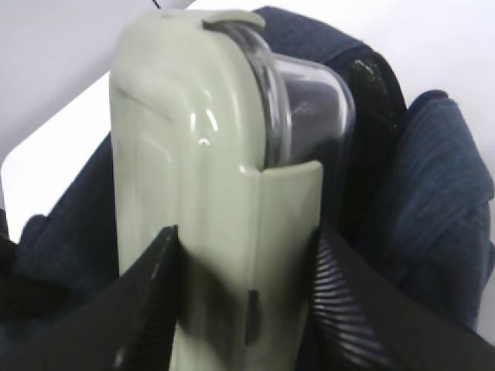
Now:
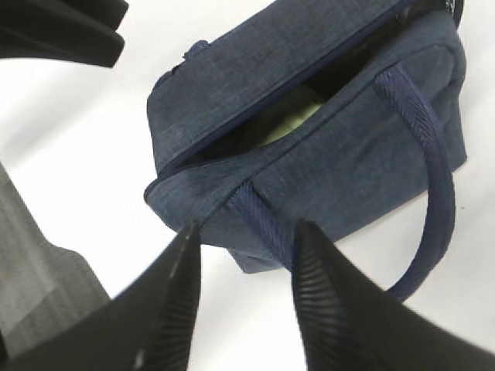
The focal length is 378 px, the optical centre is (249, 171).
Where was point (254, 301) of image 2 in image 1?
out of view
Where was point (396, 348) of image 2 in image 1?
on the gripper
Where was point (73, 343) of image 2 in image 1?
on the gripper
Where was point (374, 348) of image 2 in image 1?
on the gripper
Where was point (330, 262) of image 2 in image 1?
on the gripper
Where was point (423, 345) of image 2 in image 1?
on the gripper
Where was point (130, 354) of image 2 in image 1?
on the gripper
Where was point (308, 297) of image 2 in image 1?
on the gripper
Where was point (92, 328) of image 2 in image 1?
on the gripper
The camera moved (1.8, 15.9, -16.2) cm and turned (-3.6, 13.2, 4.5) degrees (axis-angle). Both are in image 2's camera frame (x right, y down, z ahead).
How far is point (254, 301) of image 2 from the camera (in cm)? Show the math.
Match in image 1: out of view, so can't triangulate
Depth by eye ≈ 36.8 cm
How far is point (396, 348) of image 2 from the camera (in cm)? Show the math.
Match in image 1: it moves with the camera, so can't triangulate
Depth by eye ≈ 6.0 cm
